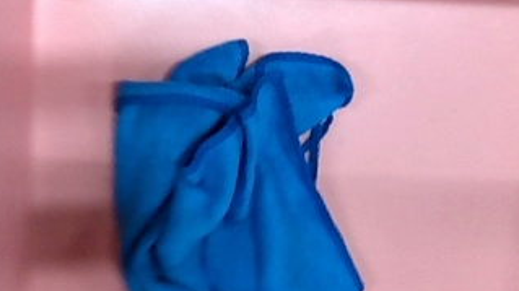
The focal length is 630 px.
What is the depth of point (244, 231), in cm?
32.8
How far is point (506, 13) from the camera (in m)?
0.34
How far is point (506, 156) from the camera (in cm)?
35.1
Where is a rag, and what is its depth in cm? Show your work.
Pixel: (228, 215)
Edge pixels: (116, 215), (325, 205)
Size in the image = sqrt((325 - 116)^2 + (215 - 205)^2) = 209 px
Actual size: about 11.2 cm
Depth = focal length * actual size / size in the image = 630 * 11.2 / 209 = 33.8 cm
